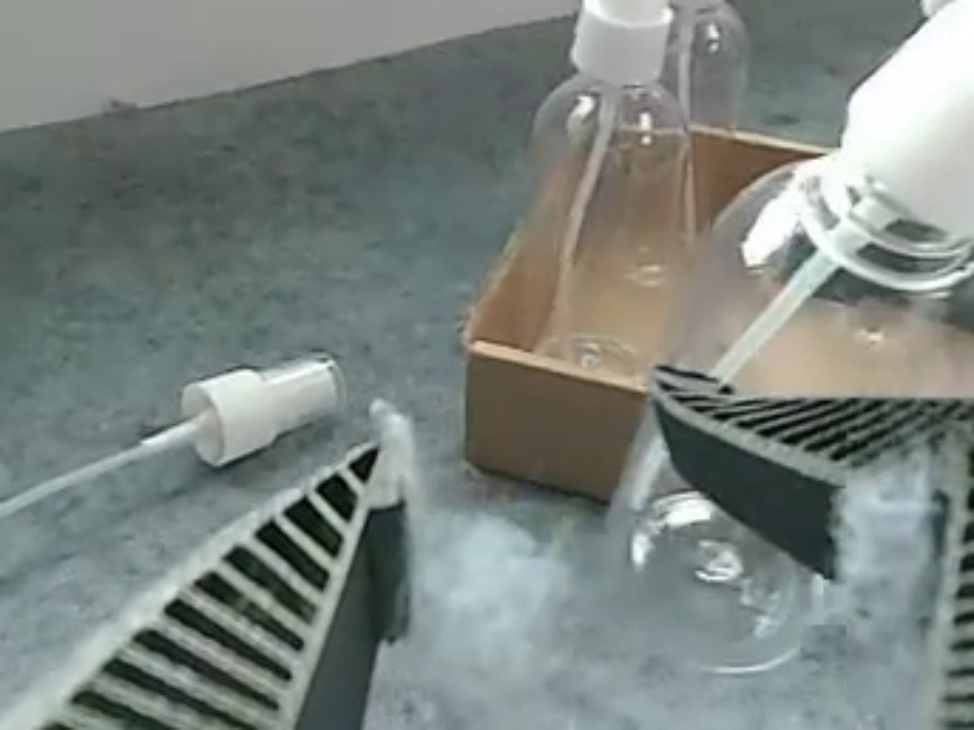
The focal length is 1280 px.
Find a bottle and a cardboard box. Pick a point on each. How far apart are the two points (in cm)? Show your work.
Bottle: pixel (611, 140), depth ≈ 33.2 cm
Cardboard box: pixel (549, 424), depth ≈ 33.2 cm
Offset across the image ≈ 7.5 cm
Depth offset = 33.2 − 33.2 = 0.0 cm
Straight-line distance = √(offset across the image² + depth offset²) = √(7.5² + 0.0²) = 7.5 cm
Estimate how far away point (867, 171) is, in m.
0.153
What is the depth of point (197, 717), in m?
0.093
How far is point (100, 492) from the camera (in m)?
0.337
